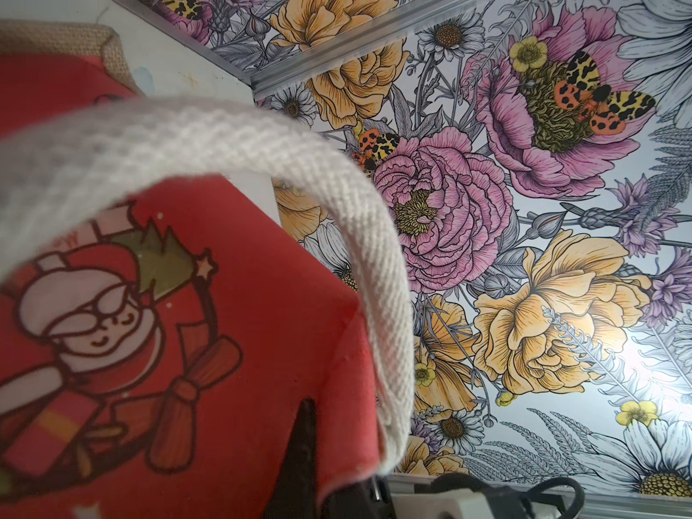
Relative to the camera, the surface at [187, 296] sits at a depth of 3.9 inches.
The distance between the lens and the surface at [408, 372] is 3.7 inches.
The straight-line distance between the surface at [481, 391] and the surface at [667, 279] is 16.2 inches.
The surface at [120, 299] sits 3.6 inches from the camera.
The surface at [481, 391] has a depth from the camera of 29.2 inches.
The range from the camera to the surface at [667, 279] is 24.5 inches.
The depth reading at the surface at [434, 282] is 28.2 inches.
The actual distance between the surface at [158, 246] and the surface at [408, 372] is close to 3.8 inches.
